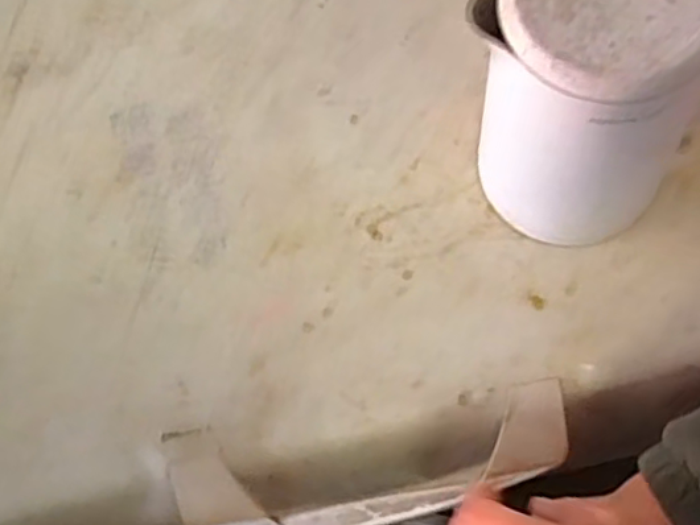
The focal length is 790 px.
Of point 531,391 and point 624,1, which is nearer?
point 624,1

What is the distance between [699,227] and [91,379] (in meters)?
0.506

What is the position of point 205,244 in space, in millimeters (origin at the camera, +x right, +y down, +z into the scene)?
(-118, -14, 676)

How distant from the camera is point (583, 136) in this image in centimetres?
48.3

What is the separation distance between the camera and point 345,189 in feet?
2.228

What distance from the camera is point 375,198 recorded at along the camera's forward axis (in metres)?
0.677

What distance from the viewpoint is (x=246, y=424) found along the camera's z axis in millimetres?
622

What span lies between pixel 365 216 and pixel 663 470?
316 mm

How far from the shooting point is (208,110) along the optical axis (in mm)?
717

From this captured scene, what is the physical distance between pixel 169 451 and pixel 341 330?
0.162 meters

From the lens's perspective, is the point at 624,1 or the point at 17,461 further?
the point at 17,461

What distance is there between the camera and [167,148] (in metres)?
0.709

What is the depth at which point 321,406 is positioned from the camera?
2.036 feet

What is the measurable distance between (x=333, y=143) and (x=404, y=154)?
6.2 cm

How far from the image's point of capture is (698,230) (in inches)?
24.71

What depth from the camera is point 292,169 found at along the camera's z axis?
2.265 feet

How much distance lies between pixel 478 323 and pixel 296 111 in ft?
0.809

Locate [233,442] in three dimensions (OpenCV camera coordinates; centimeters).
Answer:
(-8.8, 14.1, 61.9)

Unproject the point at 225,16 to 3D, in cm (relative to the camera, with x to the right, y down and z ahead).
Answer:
(-11.1, -22.3, 74.7)

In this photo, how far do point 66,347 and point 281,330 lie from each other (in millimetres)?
175
